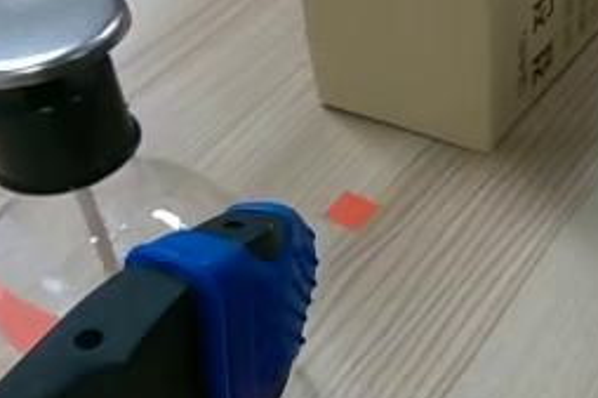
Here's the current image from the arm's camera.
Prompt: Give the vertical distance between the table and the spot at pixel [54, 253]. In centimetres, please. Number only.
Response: 9.6

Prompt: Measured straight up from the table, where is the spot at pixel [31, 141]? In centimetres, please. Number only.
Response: 13.0

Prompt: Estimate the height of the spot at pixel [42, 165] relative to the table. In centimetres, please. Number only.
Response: 12.2

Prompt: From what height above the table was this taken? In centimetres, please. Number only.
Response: 26.2

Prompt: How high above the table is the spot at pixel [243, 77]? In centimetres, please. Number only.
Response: 0.0

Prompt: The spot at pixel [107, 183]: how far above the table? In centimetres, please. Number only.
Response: 11.1

